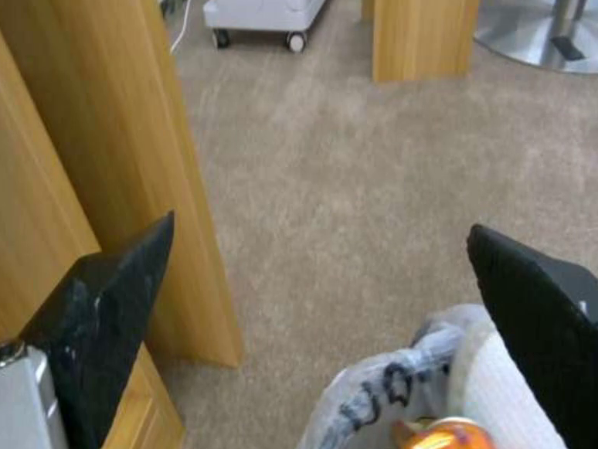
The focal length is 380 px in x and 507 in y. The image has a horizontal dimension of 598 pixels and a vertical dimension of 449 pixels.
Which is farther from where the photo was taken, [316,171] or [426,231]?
[316,171]

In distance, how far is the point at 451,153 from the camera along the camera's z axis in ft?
2.560

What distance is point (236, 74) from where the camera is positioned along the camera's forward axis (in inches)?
42.99

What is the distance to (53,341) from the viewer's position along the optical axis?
0.075 m

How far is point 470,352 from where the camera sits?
8.16 inches

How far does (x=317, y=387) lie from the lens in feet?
1.695

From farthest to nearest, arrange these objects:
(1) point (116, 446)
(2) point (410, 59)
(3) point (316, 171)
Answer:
(2) point (410, 59) → (3) point (316, 171) → (1) point (116, 446)

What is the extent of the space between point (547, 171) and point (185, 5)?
1.334 metres

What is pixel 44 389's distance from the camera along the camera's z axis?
70mm

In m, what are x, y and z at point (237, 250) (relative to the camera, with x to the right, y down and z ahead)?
(-0.111, 0.034, 0.683)

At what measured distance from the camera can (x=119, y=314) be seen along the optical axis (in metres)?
0.092

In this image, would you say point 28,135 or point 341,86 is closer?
point 28,135

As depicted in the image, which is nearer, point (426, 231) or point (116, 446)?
point (116, 446)

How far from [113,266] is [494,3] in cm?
133.7

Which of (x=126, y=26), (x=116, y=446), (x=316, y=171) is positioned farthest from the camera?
(x=316, y=171)

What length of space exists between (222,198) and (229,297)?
0.302 m

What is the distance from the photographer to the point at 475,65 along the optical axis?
979 millimetres

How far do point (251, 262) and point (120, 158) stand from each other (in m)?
0.311

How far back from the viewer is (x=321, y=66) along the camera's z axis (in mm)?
1063

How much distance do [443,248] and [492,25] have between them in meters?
0.695

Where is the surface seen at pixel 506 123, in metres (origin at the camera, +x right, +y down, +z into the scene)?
(0.446, -0.163, 0.821)

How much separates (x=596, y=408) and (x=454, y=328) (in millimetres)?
148

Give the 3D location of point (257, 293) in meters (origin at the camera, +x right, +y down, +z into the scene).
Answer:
(-0.068, 0.085, 0.622)
